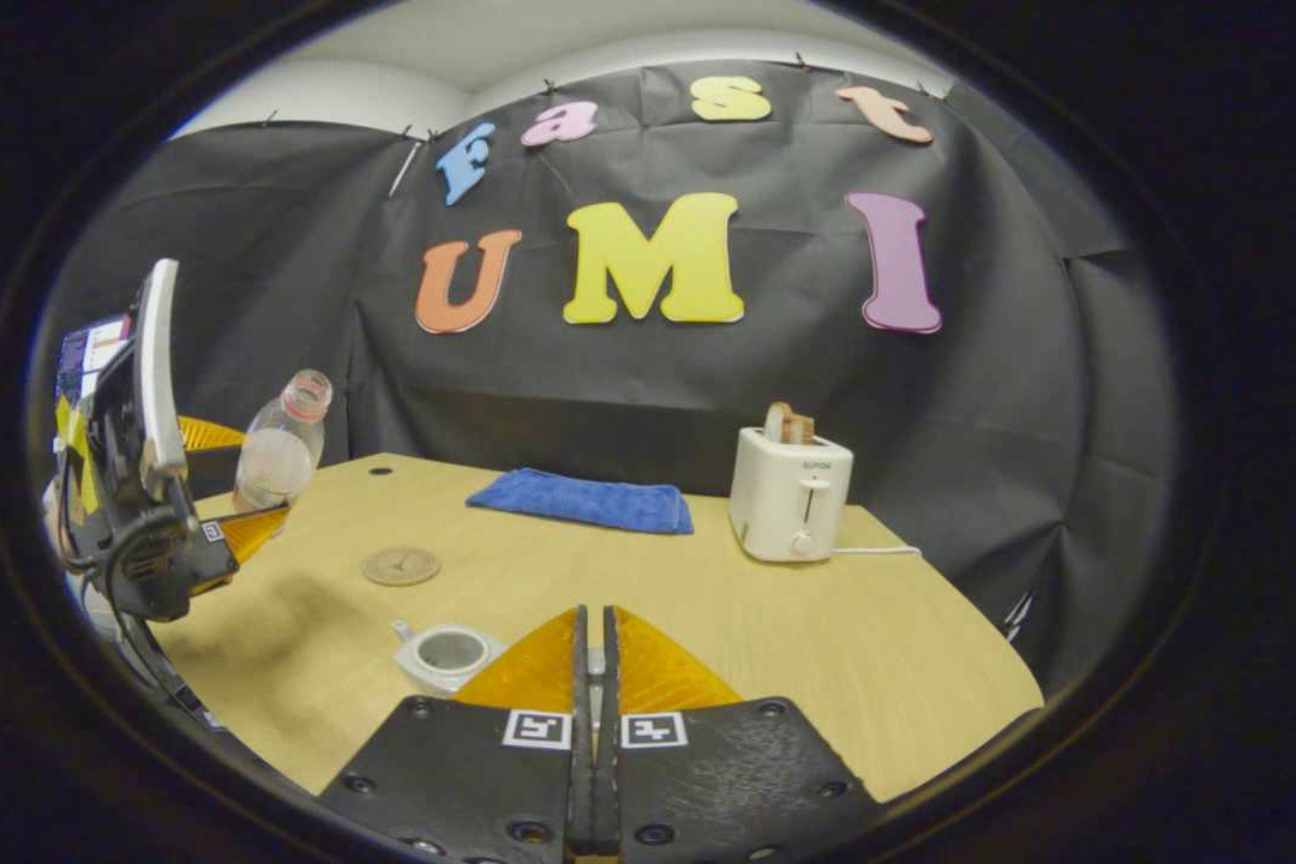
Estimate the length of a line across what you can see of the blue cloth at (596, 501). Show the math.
Physical size ~ 35.2 cm
Edge pixels: (485, 488), (689, 513)
Size in the image = sqrt((689 - 485)**2 + (513 - 488)**2) = 206 px
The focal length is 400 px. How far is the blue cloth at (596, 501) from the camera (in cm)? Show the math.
Depth = focal length * physical size / size in the image = 400 * 35.2 / 206 = 68.3 cm
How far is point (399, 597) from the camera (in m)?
0.344
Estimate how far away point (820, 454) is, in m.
0.404
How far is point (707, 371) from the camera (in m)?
0.669
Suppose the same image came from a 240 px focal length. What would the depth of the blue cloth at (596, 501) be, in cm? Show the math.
Depth = focal length * physical size / size in the image = 240 * 35.2 / 206 = 41.0 cm
